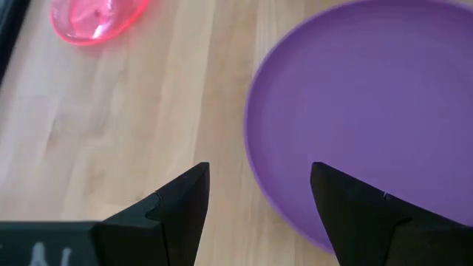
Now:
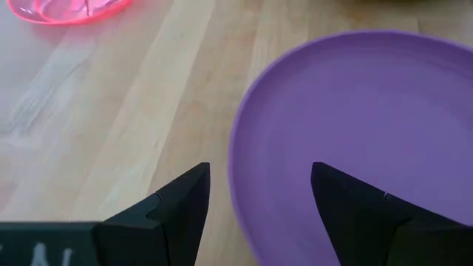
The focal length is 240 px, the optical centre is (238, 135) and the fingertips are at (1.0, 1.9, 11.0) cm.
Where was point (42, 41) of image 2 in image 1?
[87, 58]
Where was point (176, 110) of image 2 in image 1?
[202, 99]
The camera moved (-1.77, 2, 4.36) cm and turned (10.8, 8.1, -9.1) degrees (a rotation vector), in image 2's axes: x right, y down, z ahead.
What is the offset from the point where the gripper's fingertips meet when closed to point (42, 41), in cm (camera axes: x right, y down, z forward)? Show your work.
Match in image 1: (87, 58)
Lens distortion: small
With the camera's turn undone = (87, 58) rotated by (-10.8, -8.1, 9.1) degrees = (57, 74)
Parallax in y = 74 - 41 = 33 px
Pixels from centre = 74 - 135 = -61 px
Depth = (focal length * move down - pixels from centre * move ahead) / parallax = (240 * 2 - (-61) * 4.36) / 33 = (480 - (-265.96)) / 33 = 745.96 / 33 = 22.6 cm
Right of the camera: about -18.7 cm
Down from the camera: about -9.0 cm
Offset = (right, down, depth) - fingertips = (-18.7, -9.0, 22.6) - (1.0, 1.9, 11.0) = (-19.7, -10.9, 11.6) cm
Between the fingers? no
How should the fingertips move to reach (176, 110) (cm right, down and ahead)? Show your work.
Match in image 1: (202, 99)
Lens distortion: small
With the camera's turn undone = (202, 99) rotated by (-10.8, -8.1, 9.1) degrees = (170, 136)
Parallax in y = 136 - 110 = 26 px
Pixels from centre = 136 - 135 = 1 px
Depth = (focal length * move down - pixels from centre * move ahead) / parallax = (240 * 2 - 1 * 4.36) / 26 = (480 - 4.36) / 26 = 475.64 / 26 = 18.3 cm
Right of the camera = (x - centre x) * depth / focal length = (176 - 238) * 18.3 / 240 = -4.7 cm
Down from the camera = (y - centre y) * depth / focal length = (110 - 135) * 18.3 / 240 = -1.9 cm
Offset = (right, down, depth) - fingertips = (-4.7, -1.9, 18.3) - (1.0, 1.9, 11.0) = (-5.7, -3.8, 7.3) cm
Between the fingers? no
